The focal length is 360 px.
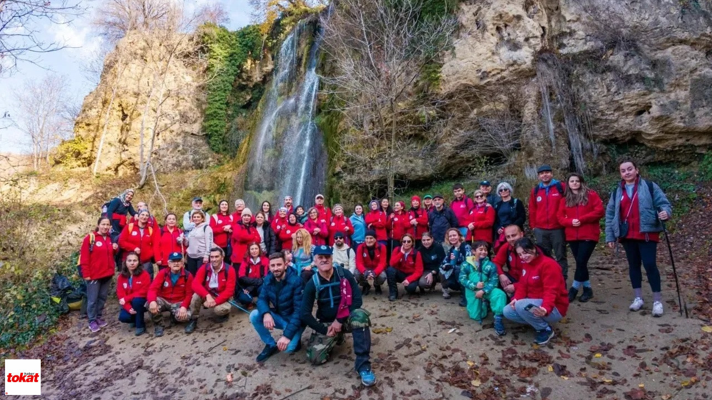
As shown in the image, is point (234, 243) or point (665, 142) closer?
point (234, 243)

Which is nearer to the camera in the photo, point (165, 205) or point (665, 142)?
point (665, 142)

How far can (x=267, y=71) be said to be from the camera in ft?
62.1

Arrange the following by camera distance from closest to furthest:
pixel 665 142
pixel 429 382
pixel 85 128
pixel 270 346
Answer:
1. pixel 429 382
2. pixel 270 346
3. pixel 665 142
4. pixel 85 128

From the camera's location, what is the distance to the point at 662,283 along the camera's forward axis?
548 cm

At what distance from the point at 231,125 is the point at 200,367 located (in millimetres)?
16887

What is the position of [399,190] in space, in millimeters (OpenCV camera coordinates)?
(1526, -320, 12443)

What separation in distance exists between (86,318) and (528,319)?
7.59m

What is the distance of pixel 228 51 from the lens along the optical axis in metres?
20.0

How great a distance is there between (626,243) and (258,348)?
508 cm

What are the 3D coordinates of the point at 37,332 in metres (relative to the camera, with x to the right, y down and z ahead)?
(-5.71, 2.37, 6.38)

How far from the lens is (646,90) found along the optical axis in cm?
916

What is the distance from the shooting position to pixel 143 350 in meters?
5.27

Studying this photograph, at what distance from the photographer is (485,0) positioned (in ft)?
35.9

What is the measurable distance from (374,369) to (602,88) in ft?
32.4

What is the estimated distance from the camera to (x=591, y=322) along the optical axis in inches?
180

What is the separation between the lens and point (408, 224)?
23.7 feet

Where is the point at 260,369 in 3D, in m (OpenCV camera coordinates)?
(-1.16, 2.07, 4.36)

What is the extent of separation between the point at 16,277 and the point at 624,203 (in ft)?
34.5

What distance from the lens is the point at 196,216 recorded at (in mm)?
6570

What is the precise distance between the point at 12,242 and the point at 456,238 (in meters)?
8.82

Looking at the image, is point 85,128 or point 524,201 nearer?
point 524,201

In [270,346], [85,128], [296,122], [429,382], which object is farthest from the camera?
[85,128]
